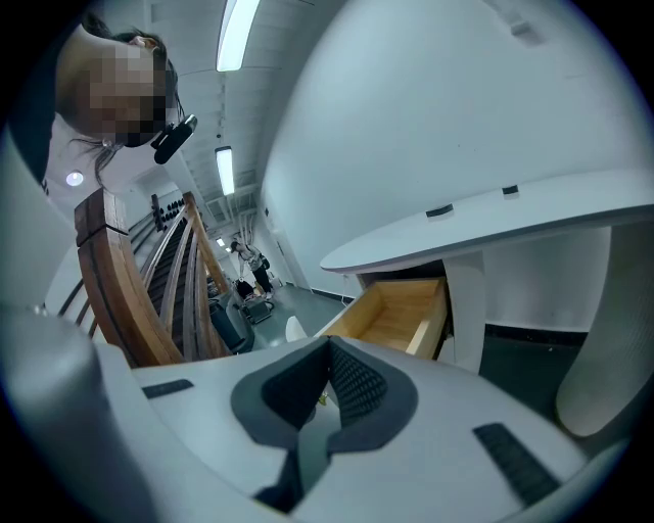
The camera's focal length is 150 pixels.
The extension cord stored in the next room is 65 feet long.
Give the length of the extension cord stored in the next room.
65 feet
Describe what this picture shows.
A fisheye view from a gripper shows a white room with an open wooden drawer under a white surface, a slatted wooden structure on the left, and a person with a blurred face leaning in at the upper left.
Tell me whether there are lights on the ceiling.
Yes, there are lights on the ceiling.
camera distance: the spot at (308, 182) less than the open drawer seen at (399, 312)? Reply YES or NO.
NO
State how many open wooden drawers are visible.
One open drawer
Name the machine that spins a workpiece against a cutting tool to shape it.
A lathe
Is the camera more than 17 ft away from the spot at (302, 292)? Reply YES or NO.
NO
